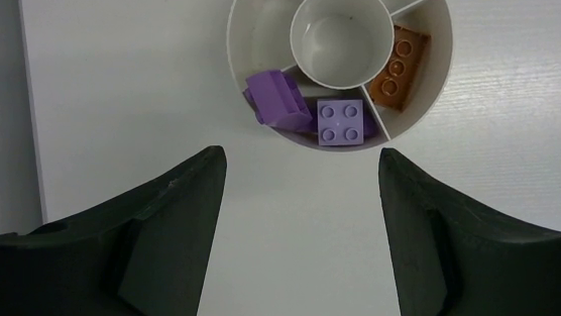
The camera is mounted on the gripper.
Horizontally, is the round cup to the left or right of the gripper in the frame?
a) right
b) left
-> a)
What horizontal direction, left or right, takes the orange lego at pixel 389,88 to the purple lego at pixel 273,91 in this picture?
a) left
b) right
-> a)
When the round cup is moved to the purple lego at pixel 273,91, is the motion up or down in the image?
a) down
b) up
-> a)
